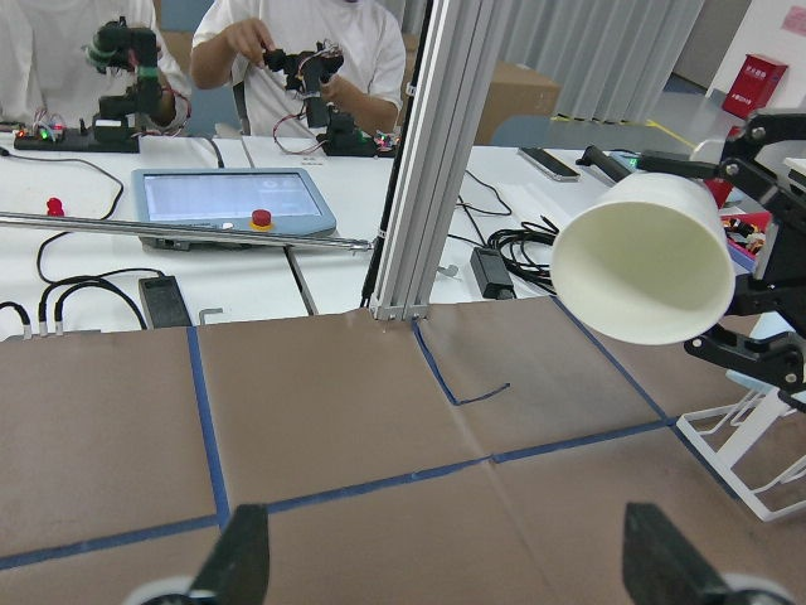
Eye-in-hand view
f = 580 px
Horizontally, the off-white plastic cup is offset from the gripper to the right.
